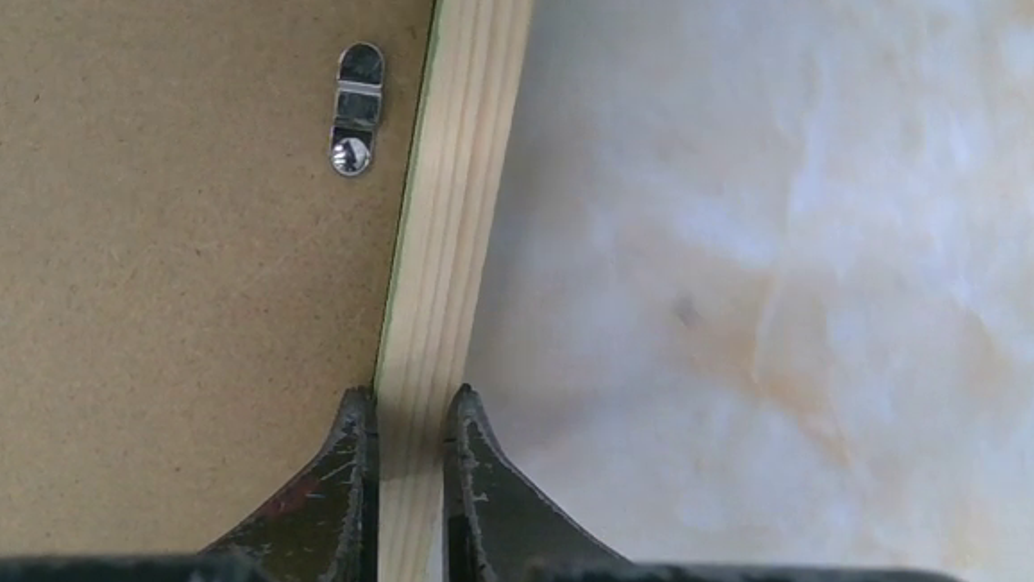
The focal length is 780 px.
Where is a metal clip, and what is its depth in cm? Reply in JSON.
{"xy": [360, 108], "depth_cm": 13.6}
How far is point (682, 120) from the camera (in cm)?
15.5
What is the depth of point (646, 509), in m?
0.178
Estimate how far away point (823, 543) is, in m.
0.187
